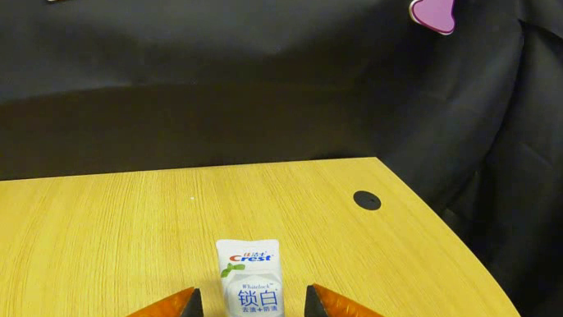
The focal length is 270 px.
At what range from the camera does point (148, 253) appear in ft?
0.844

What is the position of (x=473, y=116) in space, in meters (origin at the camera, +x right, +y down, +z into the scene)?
(0.478, -0.131, 0.518)

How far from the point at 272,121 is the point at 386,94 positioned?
0.736 ft

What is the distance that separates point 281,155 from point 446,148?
0.413 metres

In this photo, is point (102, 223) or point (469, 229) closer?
point (102, 223)

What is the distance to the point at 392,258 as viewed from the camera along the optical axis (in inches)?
12.29

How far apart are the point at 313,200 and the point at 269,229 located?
3.97 inches

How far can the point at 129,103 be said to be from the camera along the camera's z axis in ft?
1.018

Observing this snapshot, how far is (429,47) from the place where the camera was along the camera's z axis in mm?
407

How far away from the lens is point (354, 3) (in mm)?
335

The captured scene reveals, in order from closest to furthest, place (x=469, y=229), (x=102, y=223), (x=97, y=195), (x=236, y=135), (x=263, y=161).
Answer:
(x=102, y=223) < (x=97, y=195) < (x=236, y=135) < (x=263, y=161) < (x=469, y=229)

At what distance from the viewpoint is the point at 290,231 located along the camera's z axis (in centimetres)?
33.4

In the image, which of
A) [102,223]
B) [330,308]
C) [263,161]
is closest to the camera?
[330,308]

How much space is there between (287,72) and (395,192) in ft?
1.053

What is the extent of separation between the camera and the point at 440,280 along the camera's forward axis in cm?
28.7

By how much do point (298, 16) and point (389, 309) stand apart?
0.445m

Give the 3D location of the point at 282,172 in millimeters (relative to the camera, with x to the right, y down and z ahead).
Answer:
(2, 27, 466)

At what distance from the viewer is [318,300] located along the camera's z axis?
12.2cm

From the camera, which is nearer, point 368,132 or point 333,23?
point 333,23

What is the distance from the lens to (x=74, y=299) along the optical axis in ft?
0.553

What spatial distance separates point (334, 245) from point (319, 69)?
0.965 feet

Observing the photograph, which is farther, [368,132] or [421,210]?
[368,132]

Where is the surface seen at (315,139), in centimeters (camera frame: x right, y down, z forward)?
(6.3, -4.0, 47.6)
